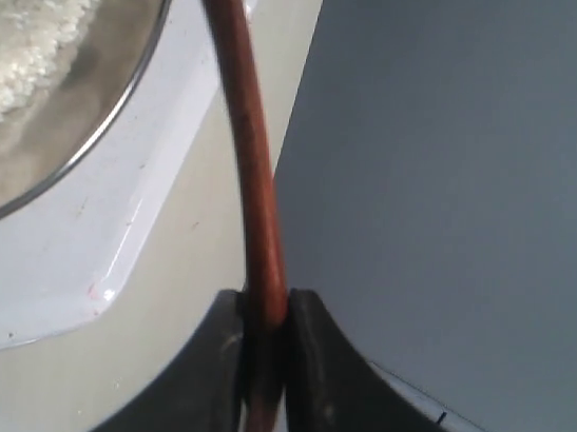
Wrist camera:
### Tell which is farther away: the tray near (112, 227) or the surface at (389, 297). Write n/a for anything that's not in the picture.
the surface at (389, 297)

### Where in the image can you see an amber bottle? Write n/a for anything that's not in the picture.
n/a

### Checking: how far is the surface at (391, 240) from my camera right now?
Roughly 92.4 cm from the viewpoint.

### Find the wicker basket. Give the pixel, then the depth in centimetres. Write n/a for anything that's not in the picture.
n/a

